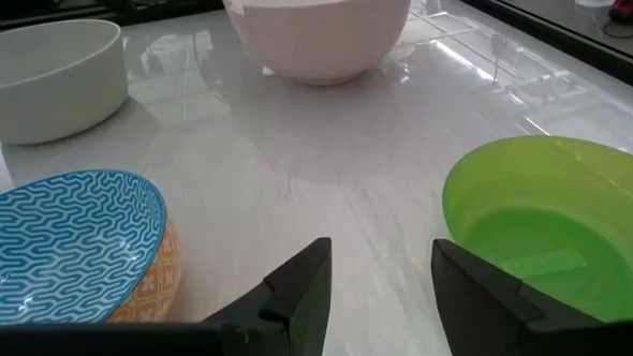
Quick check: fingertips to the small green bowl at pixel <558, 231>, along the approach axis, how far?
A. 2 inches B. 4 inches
B
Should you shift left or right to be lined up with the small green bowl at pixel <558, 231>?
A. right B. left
A
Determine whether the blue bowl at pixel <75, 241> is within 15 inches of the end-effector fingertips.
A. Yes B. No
A
